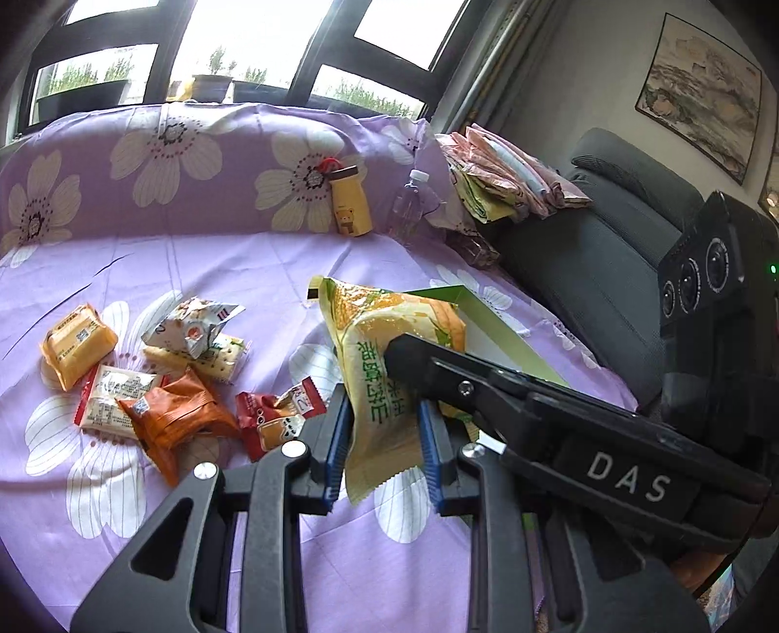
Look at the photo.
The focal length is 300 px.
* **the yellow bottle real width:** 6.8cm
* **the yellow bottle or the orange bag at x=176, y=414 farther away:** the yellow bottle
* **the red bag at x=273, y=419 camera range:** 22.2cm
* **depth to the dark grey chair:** 69.3cm
